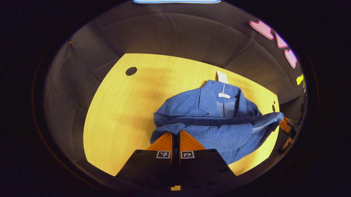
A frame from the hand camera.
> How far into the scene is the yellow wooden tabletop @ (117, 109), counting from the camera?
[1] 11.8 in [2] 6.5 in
1
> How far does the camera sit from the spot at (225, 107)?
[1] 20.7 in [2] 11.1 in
2
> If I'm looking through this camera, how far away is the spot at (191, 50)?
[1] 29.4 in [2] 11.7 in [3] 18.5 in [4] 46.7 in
2
